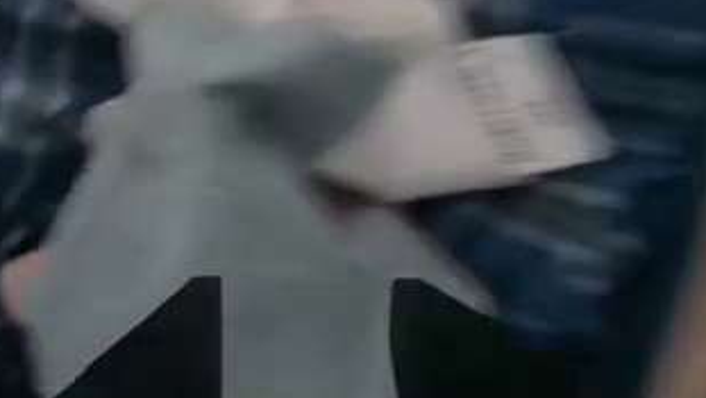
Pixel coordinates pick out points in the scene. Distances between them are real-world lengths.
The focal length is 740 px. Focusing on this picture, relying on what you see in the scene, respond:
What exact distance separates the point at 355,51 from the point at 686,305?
11.1 cm

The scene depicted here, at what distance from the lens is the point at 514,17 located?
26.5cm

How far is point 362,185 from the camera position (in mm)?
228

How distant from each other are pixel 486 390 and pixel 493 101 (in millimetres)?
175

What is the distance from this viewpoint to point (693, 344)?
434 mm

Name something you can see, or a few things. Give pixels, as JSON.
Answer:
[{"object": "limp grey garment", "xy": [214, 233]}]

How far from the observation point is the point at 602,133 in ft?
0.790

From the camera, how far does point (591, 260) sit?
0.719ft

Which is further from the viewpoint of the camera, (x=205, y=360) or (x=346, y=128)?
(x=346, y=128)

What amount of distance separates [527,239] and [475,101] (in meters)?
0.047

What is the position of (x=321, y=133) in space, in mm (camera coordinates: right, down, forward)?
(-10, -20, 222)

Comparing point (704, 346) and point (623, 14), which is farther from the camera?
point (704, 346)

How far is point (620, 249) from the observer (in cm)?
21.9

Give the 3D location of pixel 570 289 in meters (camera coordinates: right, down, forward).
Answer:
(0.059, 0.025, 0.216)

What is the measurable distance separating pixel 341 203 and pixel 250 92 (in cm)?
4.5

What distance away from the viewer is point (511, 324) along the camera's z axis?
21.7cm

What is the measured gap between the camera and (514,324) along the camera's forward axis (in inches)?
8.52

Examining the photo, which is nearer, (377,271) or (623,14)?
(377,271)
